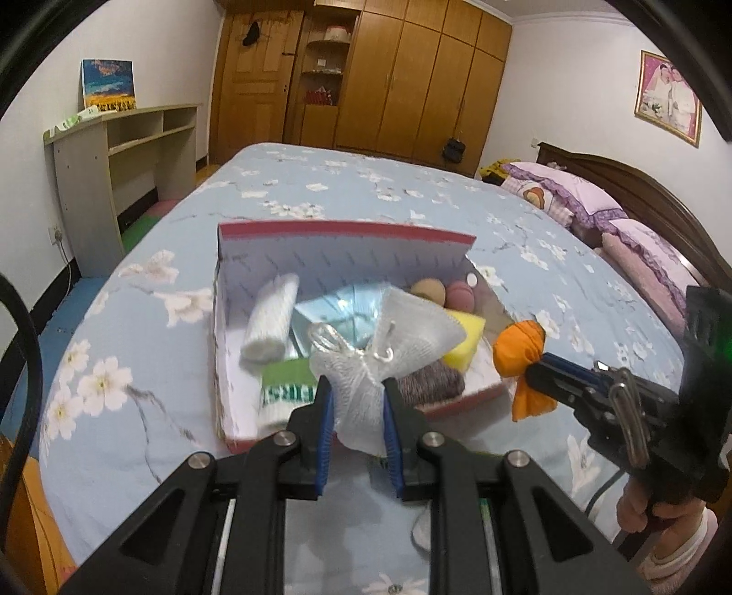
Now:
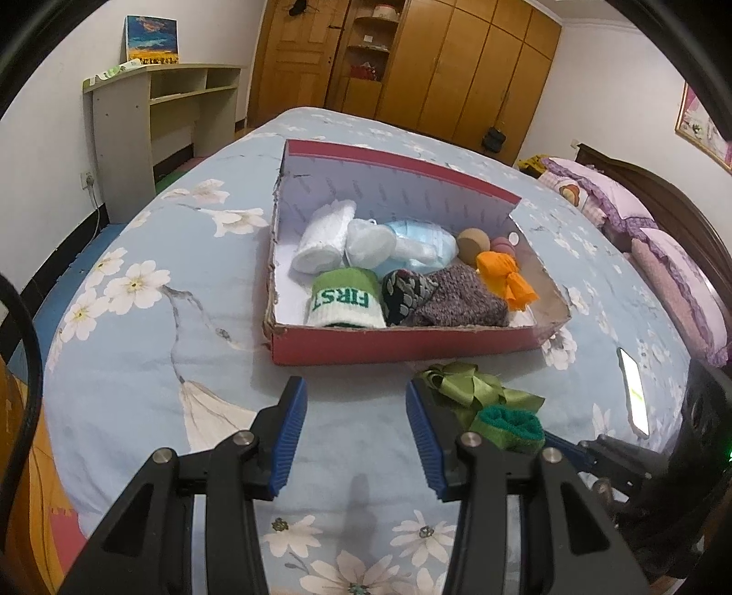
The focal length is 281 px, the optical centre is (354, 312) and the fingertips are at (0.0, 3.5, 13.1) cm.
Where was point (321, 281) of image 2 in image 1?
[268, 374]
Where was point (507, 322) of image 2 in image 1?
[461, 390]
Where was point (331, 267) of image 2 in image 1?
[278, 355]
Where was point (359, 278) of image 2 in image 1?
[302, 371]
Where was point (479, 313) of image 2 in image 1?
[428, 389]
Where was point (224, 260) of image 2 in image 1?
[179, 353]
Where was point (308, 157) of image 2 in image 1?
[242, 239]
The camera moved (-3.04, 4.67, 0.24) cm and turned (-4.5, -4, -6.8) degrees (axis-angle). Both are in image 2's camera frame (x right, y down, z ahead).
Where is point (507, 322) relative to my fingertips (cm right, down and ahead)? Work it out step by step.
In image 1: (461, 390)
Lens distortion: too large to triangulate
Estimated depth ≈ 20.2 cm
Right of the camera ≈ 12.4 cm
Down from the camera ≈ 0.8 cm
From the fingertips = (right, down, depth) - fingertips = (12.4, 0.8, 20.2) - (0.0, 3.5, 13.1) = (12.4, -2.7, 7.1) cm
Between the fingers? no
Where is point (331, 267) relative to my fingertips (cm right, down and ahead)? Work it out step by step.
In image 1: (278, 355)
Lens distortion: small
With the camera's turn undone = (278, 355) rotated by (4.5, 4, 6.8) degrees = (296, 324)
Shift in y = 324 - 267 = 57 px
Pixels from centre = 324 - 312 = 12 px
Depth = (focal length × move down - pixels from centre × move ahead) / shift = (281 × 4.67 - 12 × 0.24) / 57 = (1312.27 - 2.88) / 57 = 1309.39 / 57 = 23.0 cm
Right of the camera = (x - centre x) × depth / focal length = (331 - 354) × 23.0 / 281 = -1.9 cm
Down from the camera = (y - centre y) × depth / focal length = (267 - 312) × 23.0 / 281 = -3.7 cm
From the fingertips = (right, down, depth) - fingertips = (-1.9, -3.7, 23.0) - (0.0, 3.5, 13.1) = (-1.9, -7.2, 9.9) cm
Between the fingers? no
